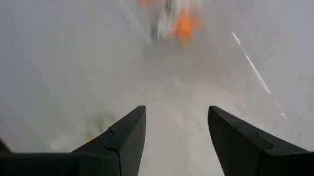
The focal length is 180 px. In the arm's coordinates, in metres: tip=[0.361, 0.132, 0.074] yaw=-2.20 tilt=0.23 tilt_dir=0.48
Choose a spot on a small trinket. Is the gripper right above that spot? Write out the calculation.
Small trinket: pixel (176, 21)
Where the gripper would land: (190, 85)
Offset right in the image ≈ -0.014 m
Offset up in the image ≈ 0.060 m
Image right, in the arm's axes = (cos(yaw), sin(yaw)) = (cos(-2.20), sin(-2.20)) = (-0.589, -0.808)
Image up, in the arm's axes = (-sin(yaw), cos(yaw)) = (0.808, -0.589)
Move = offset right × image right + offset up × image up = -0.014 × (-0.589, -0.808) + 0.060 × (0.808, -0.589) = (0.057, -0.024) m
New position = tip + move = (0.361, 0.132) + (0.057, -0.024) = (0.418, 0.108) m
Distance to move = √(0.057² + (-0.024)²) = 0.062 m
Lined up (within 0.02 m)? 0.062 ≥ 0.02, so no
